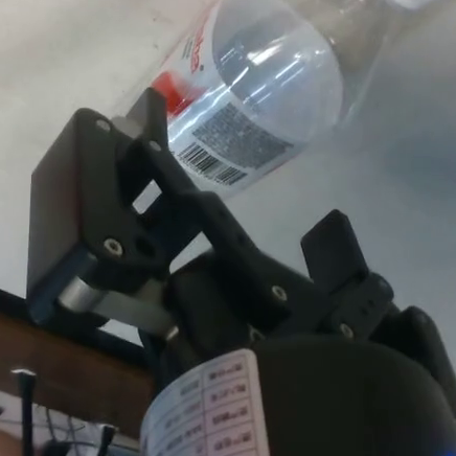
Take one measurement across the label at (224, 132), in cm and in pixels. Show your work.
Actual size ≈ 6.3 cm
Endpoints: (179, 45), (251, 182)
Apparent size = sqrt((251 - 179)^2 + (182 - 45)^2) = 155 px
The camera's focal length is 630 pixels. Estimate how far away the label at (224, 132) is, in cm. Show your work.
Distance from the camera = focal length * actual size / apparent size = 630 * 6.3 / 155 = 25.6 cm
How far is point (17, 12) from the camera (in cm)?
30.2
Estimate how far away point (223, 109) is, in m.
0.236
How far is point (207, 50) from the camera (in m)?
0.233
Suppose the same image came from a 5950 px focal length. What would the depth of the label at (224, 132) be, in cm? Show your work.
Distance from the camera = focal length * actual size / apparent size = 5950 * 6.3 / 155 = 241.8 cm
